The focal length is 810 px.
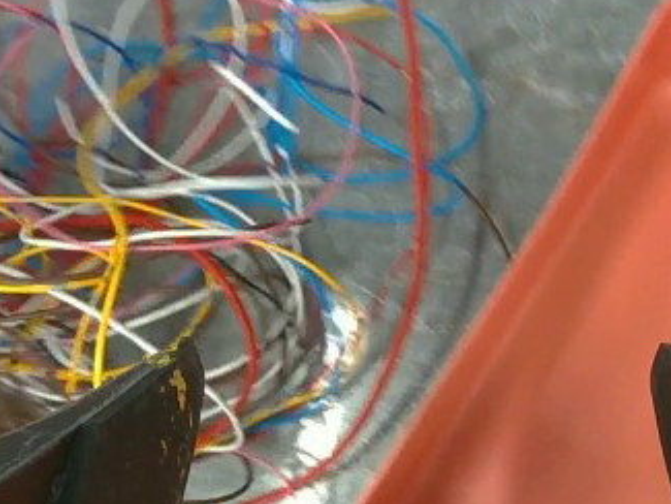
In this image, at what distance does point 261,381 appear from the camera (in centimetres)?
28.8

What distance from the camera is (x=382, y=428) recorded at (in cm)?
27.3

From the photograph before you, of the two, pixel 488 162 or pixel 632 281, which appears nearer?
pixel 632 281

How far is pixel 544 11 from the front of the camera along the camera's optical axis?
27.9 centimetres

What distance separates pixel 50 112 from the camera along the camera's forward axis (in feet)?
1.09

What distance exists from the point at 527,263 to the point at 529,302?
1.58 inches

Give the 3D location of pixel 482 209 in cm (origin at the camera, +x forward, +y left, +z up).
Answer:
(27.4, -5.1, 1.5)

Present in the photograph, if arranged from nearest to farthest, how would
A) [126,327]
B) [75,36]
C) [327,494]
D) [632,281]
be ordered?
1. [632,281]
2. [327,494]
3. [126,327]
4. [75,36]

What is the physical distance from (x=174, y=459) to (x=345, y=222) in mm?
160

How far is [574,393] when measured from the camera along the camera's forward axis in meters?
0.25

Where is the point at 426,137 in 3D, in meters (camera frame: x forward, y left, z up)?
(0.284, -0.032, 0.040)

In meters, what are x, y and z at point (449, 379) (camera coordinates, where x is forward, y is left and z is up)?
(0.214, -0.031, -0.034)

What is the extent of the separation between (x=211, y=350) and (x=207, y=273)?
28 mm

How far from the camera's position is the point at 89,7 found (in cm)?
33.6

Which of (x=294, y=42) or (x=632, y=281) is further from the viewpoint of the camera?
(x=294, y=42)

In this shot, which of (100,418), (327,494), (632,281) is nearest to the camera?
(100,418)

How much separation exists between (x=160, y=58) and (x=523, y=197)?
5.92 inches

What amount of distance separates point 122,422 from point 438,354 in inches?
6.62

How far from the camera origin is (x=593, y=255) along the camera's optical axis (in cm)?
25.7

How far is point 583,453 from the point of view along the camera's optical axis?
24.9 centimetres

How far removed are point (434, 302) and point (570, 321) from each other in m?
0.05

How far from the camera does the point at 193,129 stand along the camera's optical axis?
0.31 m

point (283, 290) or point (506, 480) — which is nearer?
point (506, 480)
